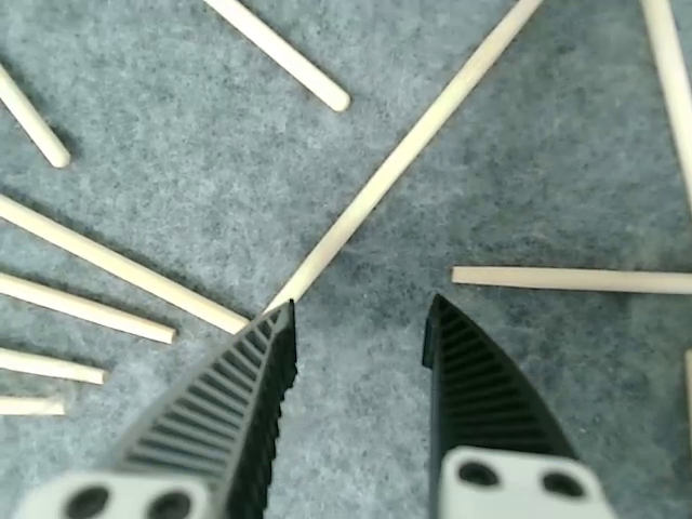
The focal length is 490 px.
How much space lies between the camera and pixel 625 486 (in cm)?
13.7

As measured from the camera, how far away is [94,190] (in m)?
0.14

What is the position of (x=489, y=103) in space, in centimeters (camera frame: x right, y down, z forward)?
(3.9, -4.2, 13.1)

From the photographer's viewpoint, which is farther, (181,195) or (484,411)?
(181,195)

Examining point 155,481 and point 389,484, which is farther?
point 389,484

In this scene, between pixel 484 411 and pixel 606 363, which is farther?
pixel 606 363

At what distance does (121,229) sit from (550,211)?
0.12 m

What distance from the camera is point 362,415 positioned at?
0.473 ft

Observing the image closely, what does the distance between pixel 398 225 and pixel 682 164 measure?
7.5cm

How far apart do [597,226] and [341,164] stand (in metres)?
0.07

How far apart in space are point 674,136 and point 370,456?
12.0 cm

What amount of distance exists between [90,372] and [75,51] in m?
0.10

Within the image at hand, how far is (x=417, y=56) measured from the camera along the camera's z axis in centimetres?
13.2

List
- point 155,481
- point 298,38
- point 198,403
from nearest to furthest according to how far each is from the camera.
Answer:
point 155,481 → point 198,403 → point 298,38

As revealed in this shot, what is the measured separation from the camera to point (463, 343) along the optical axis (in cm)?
11.2

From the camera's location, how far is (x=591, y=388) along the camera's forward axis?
136 mm

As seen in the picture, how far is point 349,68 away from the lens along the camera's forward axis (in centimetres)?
13.4

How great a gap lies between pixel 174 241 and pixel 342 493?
0.297 ft

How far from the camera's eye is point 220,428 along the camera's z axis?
8.6 cm

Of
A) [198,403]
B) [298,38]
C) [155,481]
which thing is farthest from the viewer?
[298,38]

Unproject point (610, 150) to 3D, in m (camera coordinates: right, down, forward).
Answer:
(0.070, -0.029, 0.129)

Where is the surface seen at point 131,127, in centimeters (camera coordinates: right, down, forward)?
(-6.1, -3.9, 14.2)

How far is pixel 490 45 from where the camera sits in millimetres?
127
